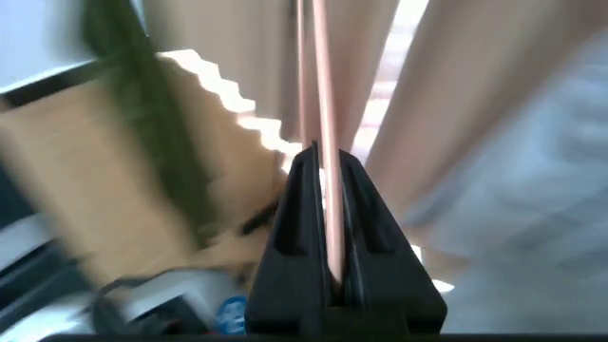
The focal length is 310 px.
the surface at (23, 240) depth from viewpoint	375 millimeters
the surface at (23, 303) depth (from camera)	368 millimeters
sensor-to-surface at (53, 297) distance	379 millimeters
the surface at (32, 205) observed depth	404 millimeters
viewer distance to the surface at (14, 307)	363 millimeters
